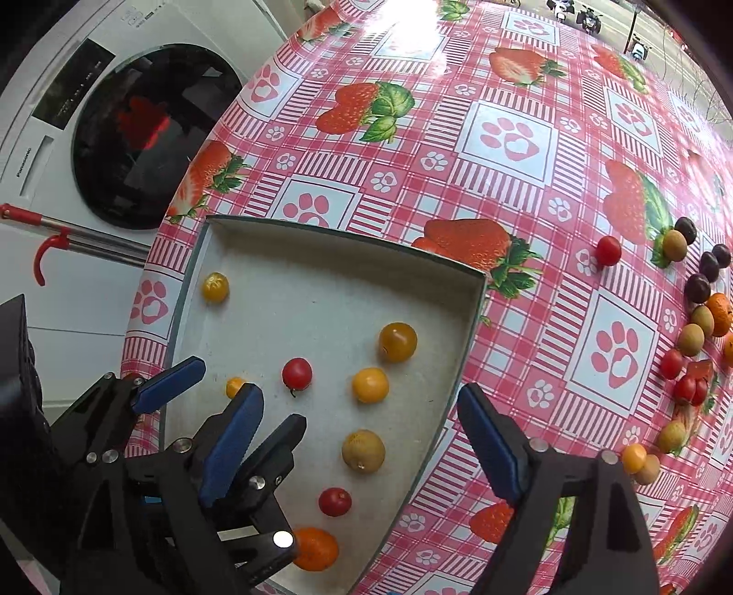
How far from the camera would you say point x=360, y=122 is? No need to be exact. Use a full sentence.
From where the picture was taken, point x=360, y=122 is about 20 centimetres away.
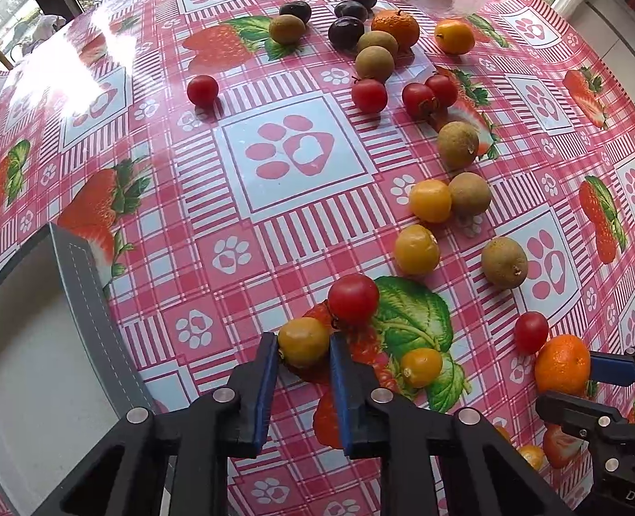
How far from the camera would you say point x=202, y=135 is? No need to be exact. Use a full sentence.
From where the picture was taken, point x=202, y=135 is about 15 centimetres away.
